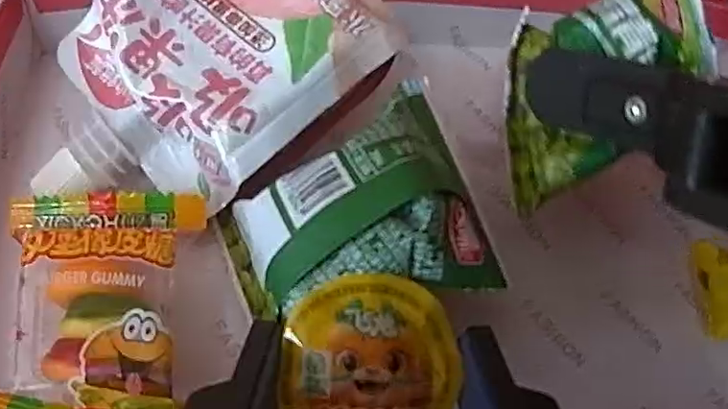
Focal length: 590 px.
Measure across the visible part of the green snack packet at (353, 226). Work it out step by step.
True size ≈ 5.8 cm
Endpoints: (238, 276), (462, 180)
Apparent size = √((462 − 238)² + (276 − 180)²) = 244 px
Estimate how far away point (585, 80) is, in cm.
12.0
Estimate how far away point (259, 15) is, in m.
0.141
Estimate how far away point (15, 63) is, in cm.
15.8
